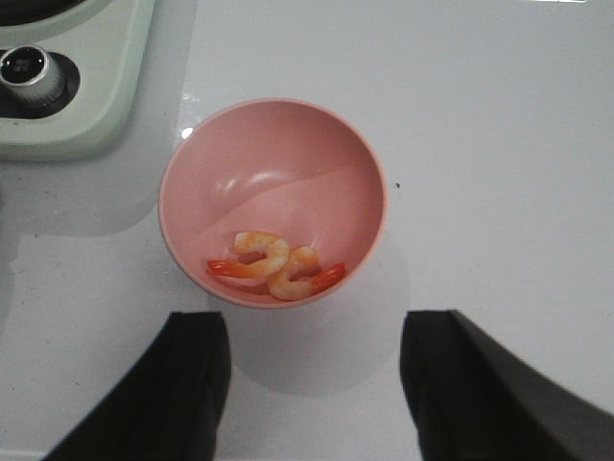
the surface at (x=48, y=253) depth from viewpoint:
33.1 cm
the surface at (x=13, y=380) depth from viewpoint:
30.1 cm
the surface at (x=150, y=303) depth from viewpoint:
31.9 cm
